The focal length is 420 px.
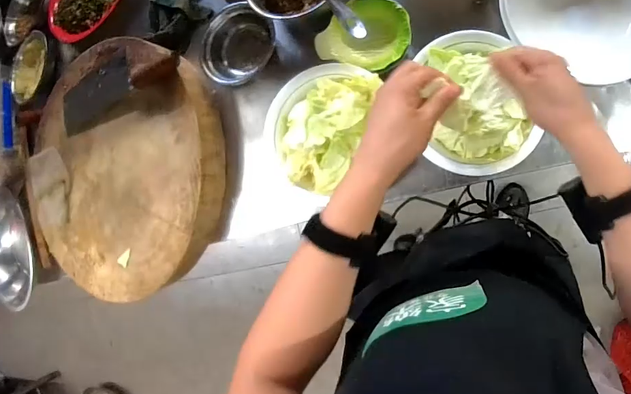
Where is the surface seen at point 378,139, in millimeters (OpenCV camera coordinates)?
(55, -52, 368)

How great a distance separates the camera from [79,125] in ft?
2.377

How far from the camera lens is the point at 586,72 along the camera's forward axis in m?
0.470

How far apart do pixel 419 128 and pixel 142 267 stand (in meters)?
0.527

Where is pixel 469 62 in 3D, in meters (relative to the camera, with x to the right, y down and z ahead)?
(0.197, -0.183, 0.510)

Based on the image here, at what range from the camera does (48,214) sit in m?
0.747

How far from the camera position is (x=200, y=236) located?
0.688 metres

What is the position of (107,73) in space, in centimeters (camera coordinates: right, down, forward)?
(-38.6, -22.2, 67.3)

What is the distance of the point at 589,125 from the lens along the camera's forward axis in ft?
1.038

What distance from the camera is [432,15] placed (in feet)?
2.012

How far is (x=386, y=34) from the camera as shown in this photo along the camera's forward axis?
581 millimetres

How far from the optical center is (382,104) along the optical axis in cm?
37.0

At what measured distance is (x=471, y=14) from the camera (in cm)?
58.4
